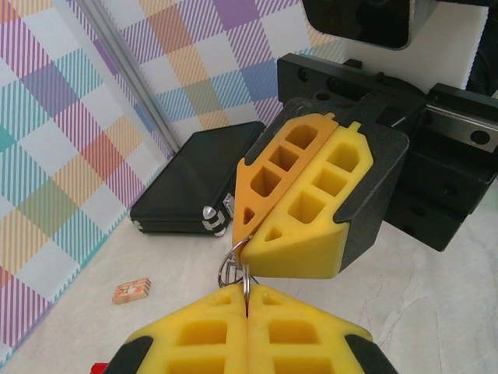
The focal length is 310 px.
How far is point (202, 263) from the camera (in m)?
0.503
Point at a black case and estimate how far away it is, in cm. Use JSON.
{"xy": [189, 200], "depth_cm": 54.5}
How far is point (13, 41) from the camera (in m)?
0.590
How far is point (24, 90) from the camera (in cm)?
59.7
